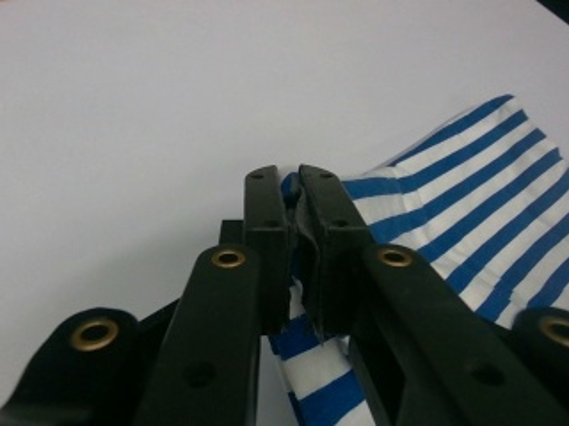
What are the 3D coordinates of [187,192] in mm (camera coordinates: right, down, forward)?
(-52, -11, 204)

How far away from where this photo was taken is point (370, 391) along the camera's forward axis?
77 mm

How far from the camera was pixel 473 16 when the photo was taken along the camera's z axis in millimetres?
395

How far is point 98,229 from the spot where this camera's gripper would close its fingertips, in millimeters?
113

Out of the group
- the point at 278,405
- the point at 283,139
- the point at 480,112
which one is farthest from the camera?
the point at 480,112

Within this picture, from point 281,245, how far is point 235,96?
0.184 metres

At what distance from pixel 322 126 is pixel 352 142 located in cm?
2.2

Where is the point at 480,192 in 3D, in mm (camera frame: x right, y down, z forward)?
(131, -14, 266)

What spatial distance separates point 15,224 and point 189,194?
0.270 ft

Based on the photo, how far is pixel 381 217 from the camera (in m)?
0.229

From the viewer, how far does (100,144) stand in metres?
0.203

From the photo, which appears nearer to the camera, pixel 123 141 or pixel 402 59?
pixel 123 141

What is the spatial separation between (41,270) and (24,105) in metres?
0.099

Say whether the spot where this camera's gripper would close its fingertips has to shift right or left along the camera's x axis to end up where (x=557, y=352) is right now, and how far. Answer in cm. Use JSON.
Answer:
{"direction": "right", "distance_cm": 4.4}

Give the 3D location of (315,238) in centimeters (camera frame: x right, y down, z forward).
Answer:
(0.7, 0.6, 9.2)

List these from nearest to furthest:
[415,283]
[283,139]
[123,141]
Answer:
[415,283] → [123,141] → [283,139]

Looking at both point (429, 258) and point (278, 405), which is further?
point (429, 258)

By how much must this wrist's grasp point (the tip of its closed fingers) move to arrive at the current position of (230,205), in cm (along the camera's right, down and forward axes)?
(-2.7, 0.0, 10.0)

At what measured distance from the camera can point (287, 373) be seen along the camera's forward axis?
0.541ft

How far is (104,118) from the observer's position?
0.212 meters

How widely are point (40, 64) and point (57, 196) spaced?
9.3 cm

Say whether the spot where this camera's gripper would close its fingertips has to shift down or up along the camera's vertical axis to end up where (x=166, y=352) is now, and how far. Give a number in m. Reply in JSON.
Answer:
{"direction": "down", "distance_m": 0.025}

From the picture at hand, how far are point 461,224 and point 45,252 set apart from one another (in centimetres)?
23.2

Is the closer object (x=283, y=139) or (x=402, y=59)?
(x=283, y=139)

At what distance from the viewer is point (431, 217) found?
242mm

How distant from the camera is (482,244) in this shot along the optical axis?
24.4cm

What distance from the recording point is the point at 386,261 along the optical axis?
0.260ft
